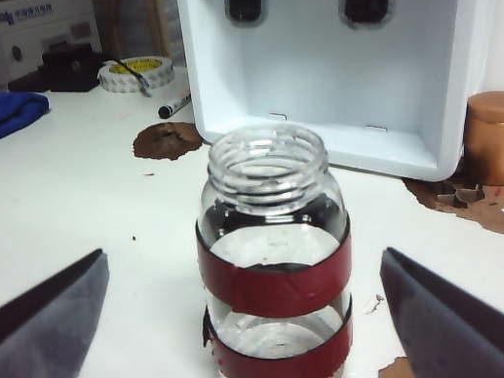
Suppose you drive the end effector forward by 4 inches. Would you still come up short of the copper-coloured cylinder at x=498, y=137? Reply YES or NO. YES
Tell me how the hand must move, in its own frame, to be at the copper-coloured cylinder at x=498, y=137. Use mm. Right by 209 millimeters, down by 97 millimeters, forward by 241 millimeters
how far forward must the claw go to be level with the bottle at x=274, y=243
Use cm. 5.3 centimeters
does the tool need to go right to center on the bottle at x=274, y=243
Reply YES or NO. YES
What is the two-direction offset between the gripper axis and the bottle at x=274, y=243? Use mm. Right by 22 millimeters, down by 30 millimeters
